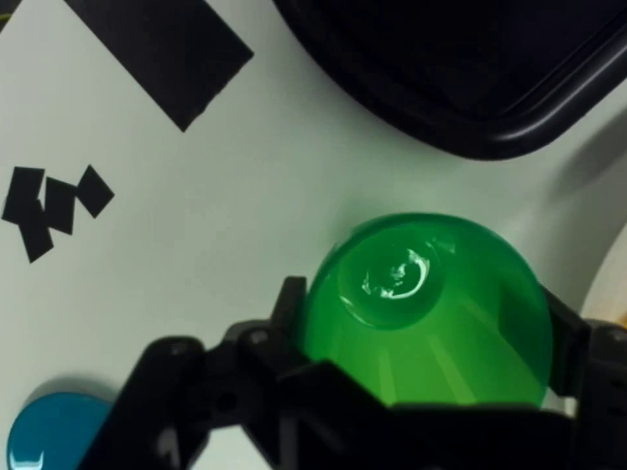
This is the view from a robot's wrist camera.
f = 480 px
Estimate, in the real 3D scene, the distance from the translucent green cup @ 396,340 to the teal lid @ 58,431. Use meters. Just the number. 0.209
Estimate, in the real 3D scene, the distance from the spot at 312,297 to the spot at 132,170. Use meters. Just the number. 0.137
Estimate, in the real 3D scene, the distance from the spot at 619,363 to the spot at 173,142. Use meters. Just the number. 0.198
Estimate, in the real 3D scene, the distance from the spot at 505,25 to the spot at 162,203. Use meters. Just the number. 0.171
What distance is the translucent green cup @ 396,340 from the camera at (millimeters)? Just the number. 166
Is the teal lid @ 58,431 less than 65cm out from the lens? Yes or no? Yes
